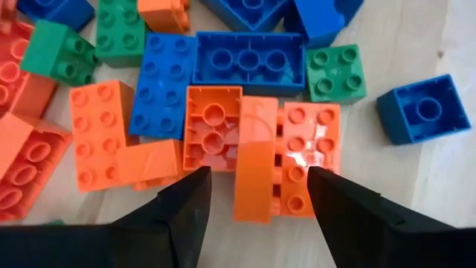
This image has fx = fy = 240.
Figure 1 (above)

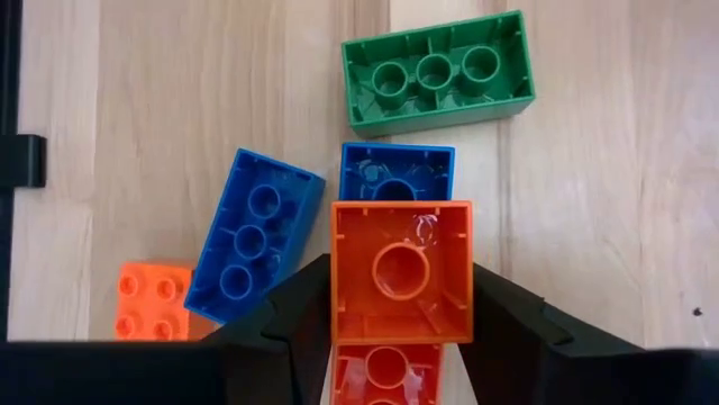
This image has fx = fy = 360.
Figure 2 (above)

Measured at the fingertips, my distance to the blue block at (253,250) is 6 cm.
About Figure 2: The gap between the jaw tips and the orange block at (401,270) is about 2 cm.
